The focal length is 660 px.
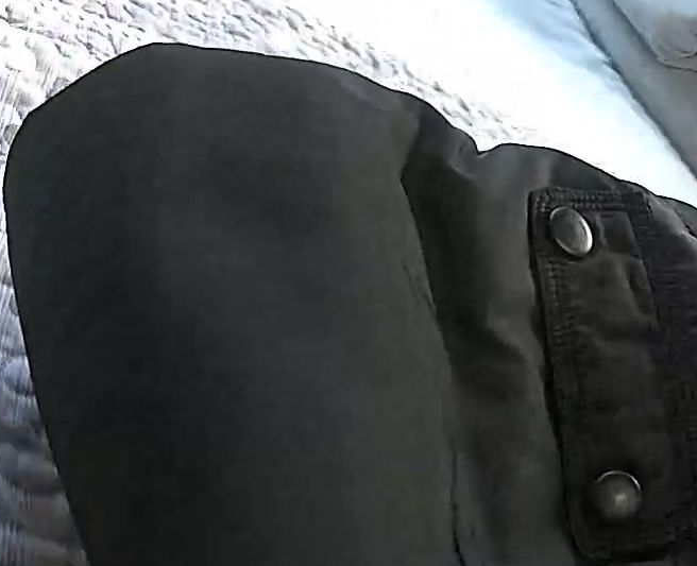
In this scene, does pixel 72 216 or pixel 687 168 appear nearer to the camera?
pixel 72 216

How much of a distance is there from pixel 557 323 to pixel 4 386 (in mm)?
185

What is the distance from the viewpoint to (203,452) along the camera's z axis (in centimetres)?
11.3

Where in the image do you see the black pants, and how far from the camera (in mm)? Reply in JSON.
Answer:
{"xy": [296, 347], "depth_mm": 132}

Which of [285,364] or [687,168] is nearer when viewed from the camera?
[285,364]

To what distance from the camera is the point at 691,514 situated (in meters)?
0.187

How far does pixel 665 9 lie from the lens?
0.862 metres

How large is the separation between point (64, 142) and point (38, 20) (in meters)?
0.242

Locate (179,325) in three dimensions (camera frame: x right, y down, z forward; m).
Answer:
(-0.033, 0.008, 0.124)

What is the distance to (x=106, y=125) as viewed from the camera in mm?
150

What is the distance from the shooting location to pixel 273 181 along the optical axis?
0.502 feet

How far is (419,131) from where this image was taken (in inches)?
7.43

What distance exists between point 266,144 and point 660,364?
0.462ft

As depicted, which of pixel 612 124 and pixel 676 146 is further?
pixel 676 146

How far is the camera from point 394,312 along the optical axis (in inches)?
5.97

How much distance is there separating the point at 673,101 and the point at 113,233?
3.299ft

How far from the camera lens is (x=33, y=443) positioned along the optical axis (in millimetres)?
199

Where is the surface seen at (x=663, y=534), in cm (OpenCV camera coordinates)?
(10.2, 7.8, 18.2)
